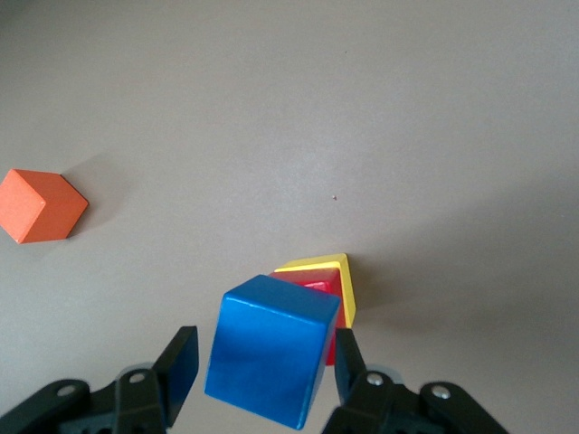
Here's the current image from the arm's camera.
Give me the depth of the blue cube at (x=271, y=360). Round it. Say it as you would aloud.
fifteen centimetres

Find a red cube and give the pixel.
(x=314, y=286)

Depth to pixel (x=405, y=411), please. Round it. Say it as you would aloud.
ten centimetres

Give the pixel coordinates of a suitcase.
not in frame

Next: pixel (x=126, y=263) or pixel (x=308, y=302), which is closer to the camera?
pixel (x=308, y=302)

